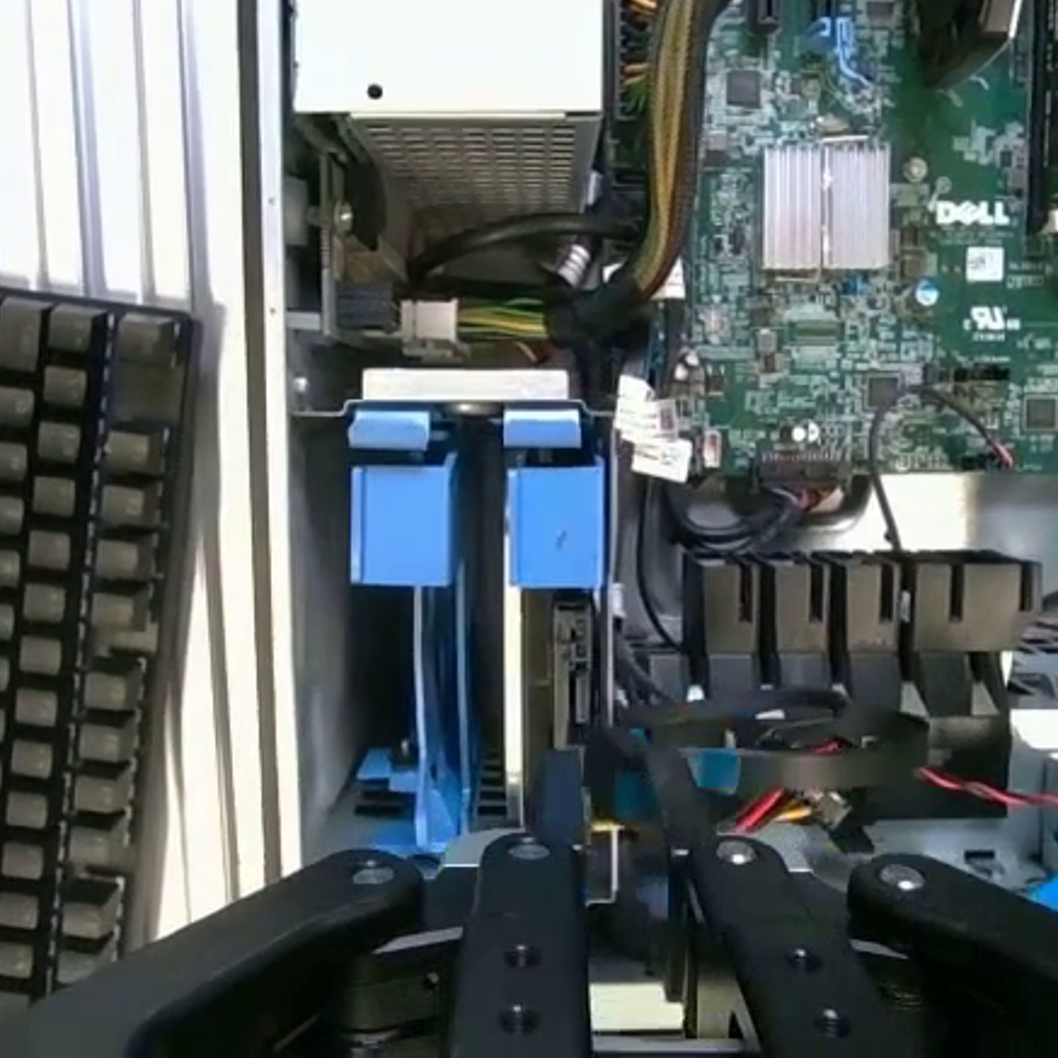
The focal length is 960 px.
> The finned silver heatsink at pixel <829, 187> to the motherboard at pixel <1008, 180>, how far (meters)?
0.068 m
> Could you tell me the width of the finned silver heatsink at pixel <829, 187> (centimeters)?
4.3 cm
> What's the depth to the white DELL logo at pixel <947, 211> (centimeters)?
33.8 cm
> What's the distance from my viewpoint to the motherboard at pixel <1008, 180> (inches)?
13.3 in
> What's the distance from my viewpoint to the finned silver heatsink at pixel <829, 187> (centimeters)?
32.9 cm
